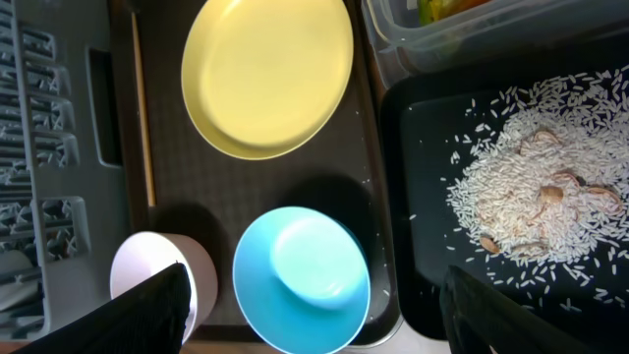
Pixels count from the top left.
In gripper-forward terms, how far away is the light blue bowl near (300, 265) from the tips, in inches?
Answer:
6.4 inches forward.
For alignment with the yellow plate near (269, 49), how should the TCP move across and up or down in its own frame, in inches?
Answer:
Go 1.7 inches left and 2.1 inches up.
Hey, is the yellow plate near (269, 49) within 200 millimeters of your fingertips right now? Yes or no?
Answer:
No.
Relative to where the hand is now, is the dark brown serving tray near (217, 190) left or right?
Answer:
Left, judging by the image.
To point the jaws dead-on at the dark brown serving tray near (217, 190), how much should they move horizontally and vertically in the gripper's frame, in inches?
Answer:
Go 4.0 inches left and 3.3 inches down.
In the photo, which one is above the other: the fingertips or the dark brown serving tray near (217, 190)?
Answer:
The dark brown serving tray near (217, 190) appears above the fingertips in the photo.
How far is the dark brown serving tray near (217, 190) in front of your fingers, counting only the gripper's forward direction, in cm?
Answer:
Something like 23.0 centimeters.
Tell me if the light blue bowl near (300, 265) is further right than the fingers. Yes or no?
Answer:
No.
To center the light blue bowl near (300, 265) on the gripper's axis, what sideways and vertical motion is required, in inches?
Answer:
You'd move 0.5 inches left and 5.0 inches down.
